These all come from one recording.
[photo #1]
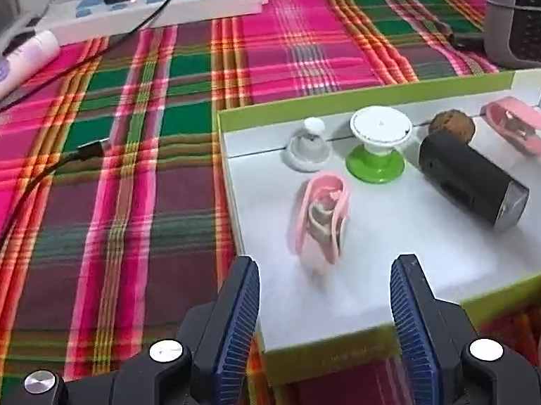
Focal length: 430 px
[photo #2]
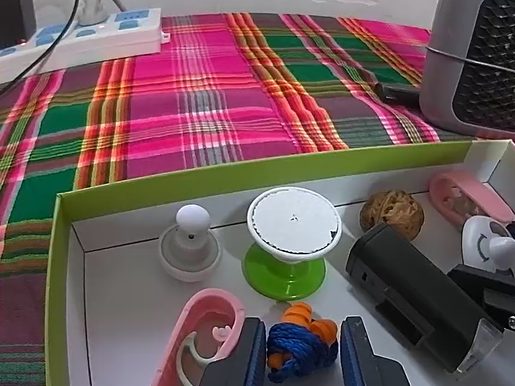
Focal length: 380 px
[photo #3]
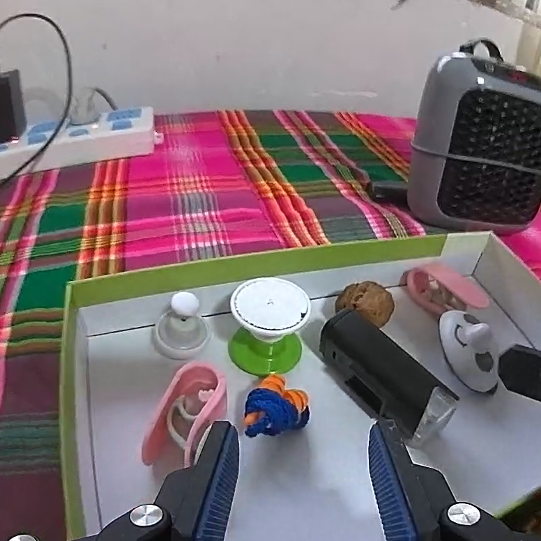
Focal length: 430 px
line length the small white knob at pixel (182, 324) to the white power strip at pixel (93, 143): 24.9 cm
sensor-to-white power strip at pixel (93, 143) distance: 32.2 cm
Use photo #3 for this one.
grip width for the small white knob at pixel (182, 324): 2.4 cm
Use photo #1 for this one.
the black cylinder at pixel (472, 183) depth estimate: 21.4 cm
